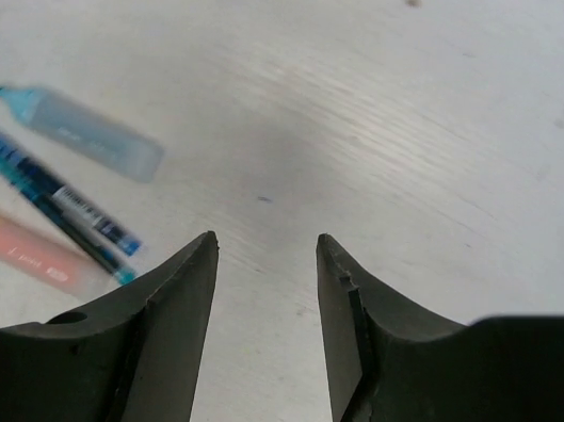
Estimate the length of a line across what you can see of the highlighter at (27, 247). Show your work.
Real size ≈ 2.3 cm
Endpoints: (17, 268), (35, 233)
Apparent size = √((35 - 17)² + (268 - 233)²) = 39 px
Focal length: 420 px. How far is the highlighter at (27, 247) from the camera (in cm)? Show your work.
Distance = focal length · real size / apparent size = 420 · 2.3 / 39 = 24.8 cm
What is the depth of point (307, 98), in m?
0.244
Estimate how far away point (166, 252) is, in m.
0.262
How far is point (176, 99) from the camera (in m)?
0.244
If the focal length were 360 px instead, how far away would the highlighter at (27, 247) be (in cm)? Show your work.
Distance = focal length · real size / apparent size = 360 · 2.3 / 39 = 21.2 cm
